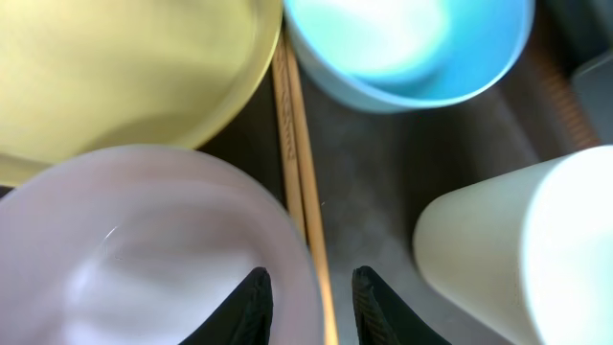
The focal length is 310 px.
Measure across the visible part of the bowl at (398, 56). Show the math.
Physical span ~ 9.7 cm
Edges: (297, 56), (518, 56)
Span in the image = 518 - 297 = 221 px
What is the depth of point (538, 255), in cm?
8.4
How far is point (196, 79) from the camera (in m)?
0.153
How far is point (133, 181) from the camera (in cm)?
11.6
